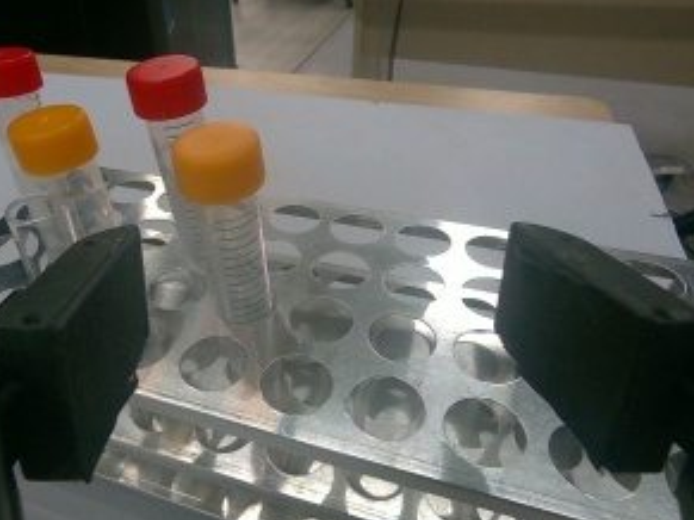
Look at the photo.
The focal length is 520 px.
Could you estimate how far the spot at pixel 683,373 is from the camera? Looks like 2.9 in.
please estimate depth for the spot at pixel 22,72 Close to 6.0 in.
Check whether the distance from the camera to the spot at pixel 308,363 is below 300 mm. Yes.
